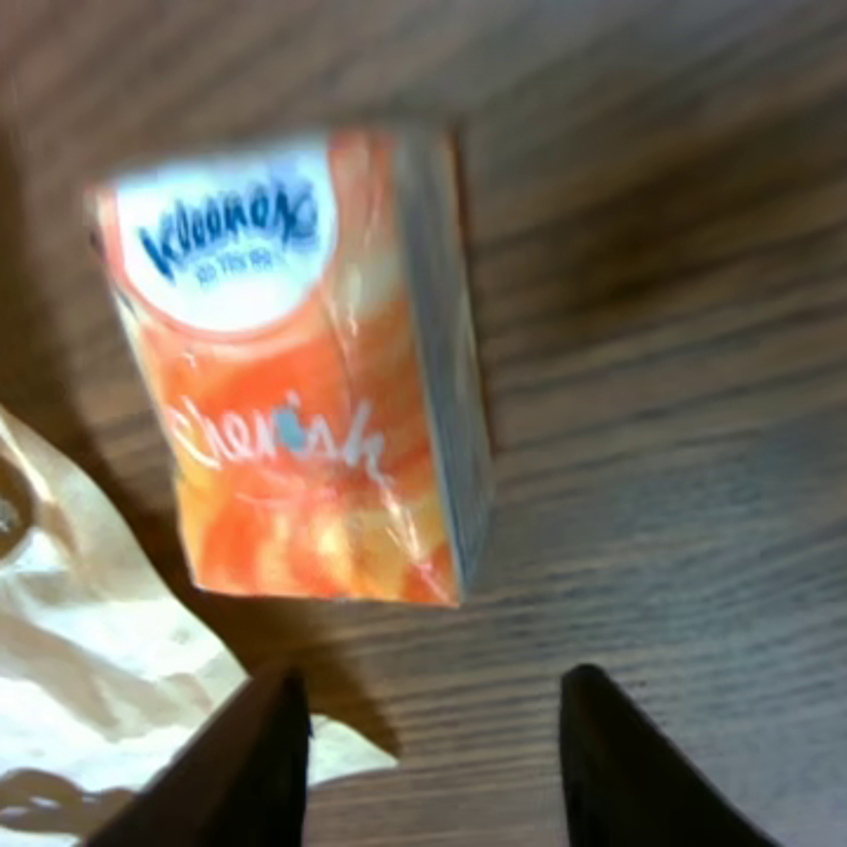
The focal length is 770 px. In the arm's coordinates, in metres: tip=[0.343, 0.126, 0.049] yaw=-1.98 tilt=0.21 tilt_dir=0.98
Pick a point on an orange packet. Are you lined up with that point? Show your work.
Orange packet: at (283, 255)
Going straight down, the gripper lands at: (512, 496)
Offset right in the picture ≈ -0.028 m
Offset up in the picture ≈ 0.050 m
Picture right, in the arm's axes = (cos(yaw), sin(yaw)) = (cos(-1.98), sin(-1.98)) = (-0.398, -0.917)
Picture up, in the arm's axes = (-sin(yaw), cos(yaw)) = (0.917, -0.398)
Move = offset right × picture right + offset up × picture up = -0.028 × (-0.398, -0.917) + 0.050 × (0.917, -0.398) = (0.057, 0.006) m
Target = tip + move = (0.343, 0.126) + (0.057, 0.006) = (0.400, 0.132) m
Distance to move = √(0.057² + 0.006²) = 0.057 m
Lined up (within 0.02 m)? 0.057 ≥ 0.02, so no
